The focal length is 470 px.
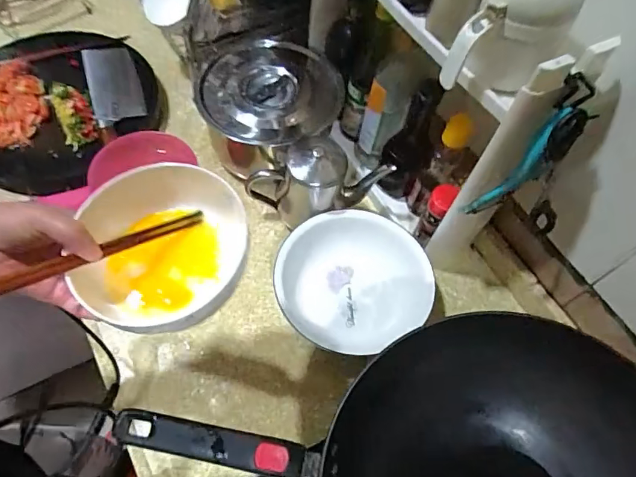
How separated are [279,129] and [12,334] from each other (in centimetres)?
75.8

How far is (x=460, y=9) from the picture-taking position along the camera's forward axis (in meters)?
0.49

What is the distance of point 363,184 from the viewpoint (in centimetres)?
70.5

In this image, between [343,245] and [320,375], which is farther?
[343,245]

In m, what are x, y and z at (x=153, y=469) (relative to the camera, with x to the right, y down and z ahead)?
(-0.203, 0.285, 0.545)

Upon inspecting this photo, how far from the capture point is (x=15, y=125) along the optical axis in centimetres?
71.5

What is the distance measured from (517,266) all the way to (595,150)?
0.22 metres

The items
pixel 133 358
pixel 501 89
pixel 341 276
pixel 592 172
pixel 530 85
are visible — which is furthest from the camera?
pixel 341 276

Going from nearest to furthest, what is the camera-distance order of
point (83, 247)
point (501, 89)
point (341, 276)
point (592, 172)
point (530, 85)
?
point (83, 247), point (530, 85), point (501, 89), point (592, 172), point (341, 276)

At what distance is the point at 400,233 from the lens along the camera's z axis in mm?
687

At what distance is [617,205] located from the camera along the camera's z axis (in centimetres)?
55.0

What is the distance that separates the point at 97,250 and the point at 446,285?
0.52 m

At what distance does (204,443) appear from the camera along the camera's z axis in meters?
0.41

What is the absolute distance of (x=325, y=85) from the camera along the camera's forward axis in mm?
773

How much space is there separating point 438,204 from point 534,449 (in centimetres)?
32.2

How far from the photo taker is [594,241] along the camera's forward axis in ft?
1.92

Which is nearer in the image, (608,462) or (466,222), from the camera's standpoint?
(608,462)

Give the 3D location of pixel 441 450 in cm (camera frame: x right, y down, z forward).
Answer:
(13.5, 23.7, 51.3)

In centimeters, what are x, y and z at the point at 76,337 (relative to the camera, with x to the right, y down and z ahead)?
(-54.3, 22.3, 99.8)

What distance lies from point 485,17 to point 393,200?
0.38m

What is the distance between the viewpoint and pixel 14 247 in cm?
35.4

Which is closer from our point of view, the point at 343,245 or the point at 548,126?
the point at 548,126

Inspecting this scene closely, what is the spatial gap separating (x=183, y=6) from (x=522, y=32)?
0.62 m
